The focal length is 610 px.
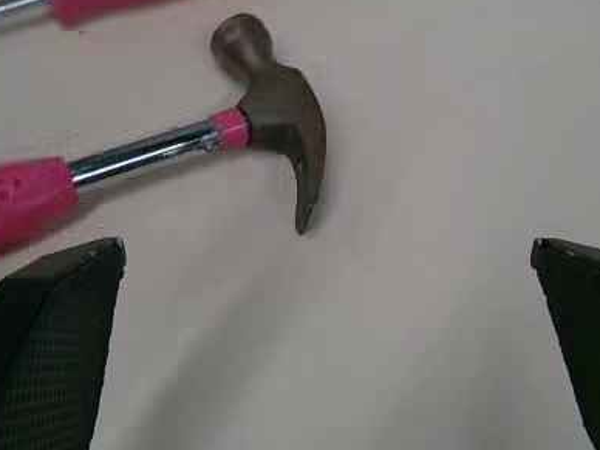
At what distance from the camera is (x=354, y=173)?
191mm

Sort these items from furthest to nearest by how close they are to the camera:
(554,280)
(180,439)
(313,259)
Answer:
(313,259) > (180,439) > (554,280)

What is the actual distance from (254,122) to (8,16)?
0.309 ft

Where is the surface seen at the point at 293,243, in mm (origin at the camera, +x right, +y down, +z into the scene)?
(-2, 5, 173)

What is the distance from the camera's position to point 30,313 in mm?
67

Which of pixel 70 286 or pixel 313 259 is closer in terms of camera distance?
pixel 70 286

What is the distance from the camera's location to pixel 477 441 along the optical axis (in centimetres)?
14.1

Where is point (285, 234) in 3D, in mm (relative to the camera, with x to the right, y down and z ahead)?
(-4, 3, 174)

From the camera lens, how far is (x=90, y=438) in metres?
0.085

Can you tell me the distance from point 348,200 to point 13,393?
0.438 ft

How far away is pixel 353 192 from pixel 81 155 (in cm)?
8.2

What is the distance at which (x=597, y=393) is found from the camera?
85 millimetres

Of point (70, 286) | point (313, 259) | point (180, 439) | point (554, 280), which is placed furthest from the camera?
point (313, 259)

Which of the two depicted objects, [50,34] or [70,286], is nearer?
[70,286]

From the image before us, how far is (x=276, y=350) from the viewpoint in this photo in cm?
15.6

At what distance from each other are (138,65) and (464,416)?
14.6cm

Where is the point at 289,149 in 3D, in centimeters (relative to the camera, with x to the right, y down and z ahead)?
(-0.3, -2.3, 18.5)

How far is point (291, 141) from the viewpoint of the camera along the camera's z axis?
18.3 cm

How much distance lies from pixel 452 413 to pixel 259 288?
0.058m

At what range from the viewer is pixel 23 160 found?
16.1 centimetres

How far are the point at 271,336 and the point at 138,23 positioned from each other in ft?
0.406

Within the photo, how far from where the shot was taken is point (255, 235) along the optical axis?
17.2 cm

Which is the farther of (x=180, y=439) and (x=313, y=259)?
(x=313, y=259)
